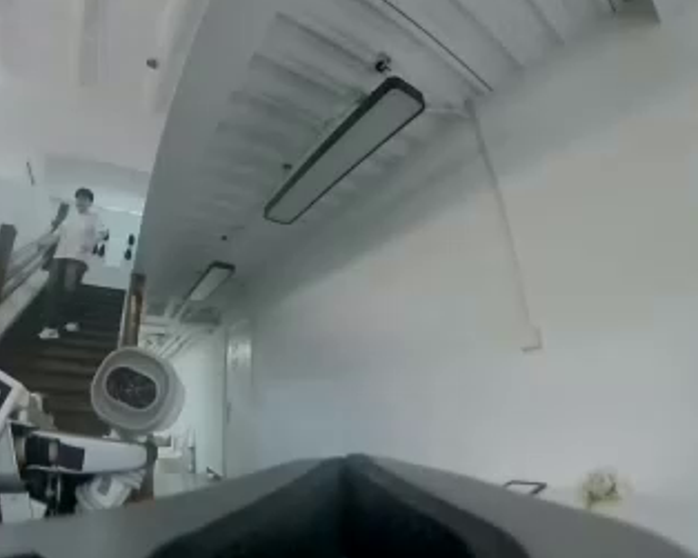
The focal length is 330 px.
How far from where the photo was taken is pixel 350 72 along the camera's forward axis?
1503mm

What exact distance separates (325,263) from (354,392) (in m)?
1.042

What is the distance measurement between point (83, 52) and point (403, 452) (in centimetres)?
416.7

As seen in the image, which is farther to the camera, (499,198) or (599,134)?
(499,198)

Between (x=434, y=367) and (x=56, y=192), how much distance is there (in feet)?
19.393

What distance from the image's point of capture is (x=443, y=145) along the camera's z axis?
181.3cm

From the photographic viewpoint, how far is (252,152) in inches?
78.97

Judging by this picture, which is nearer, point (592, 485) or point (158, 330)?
point (592, 485)

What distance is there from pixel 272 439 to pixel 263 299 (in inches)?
57.33

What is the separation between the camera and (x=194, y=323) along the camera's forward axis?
4787 mm

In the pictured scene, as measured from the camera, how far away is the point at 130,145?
366.2 cm

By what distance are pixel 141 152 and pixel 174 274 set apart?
175.0 centimetres

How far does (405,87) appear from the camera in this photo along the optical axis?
1.193 meters

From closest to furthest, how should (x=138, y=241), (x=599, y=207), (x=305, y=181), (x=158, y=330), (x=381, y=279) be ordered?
(x=599, y=207), (x=305, y=181), (x=381, y=279), (x=138, y=241), (x=158, y=330)

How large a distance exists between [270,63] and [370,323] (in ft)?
5.048

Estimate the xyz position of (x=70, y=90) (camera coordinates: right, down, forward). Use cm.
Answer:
(-294.6, -203.7, 268.3)

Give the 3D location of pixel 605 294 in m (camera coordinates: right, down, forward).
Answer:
(0.920, 0.051, 1.038)

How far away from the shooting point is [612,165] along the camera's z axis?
3.503ft

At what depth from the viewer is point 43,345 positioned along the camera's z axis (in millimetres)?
2867

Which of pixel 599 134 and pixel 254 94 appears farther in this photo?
pixel 254 94

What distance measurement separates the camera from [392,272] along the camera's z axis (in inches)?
78.53

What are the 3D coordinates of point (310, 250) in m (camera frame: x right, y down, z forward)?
(-0.335, -0.252, 2.881)

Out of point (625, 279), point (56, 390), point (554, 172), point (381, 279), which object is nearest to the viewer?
point (625, 279)
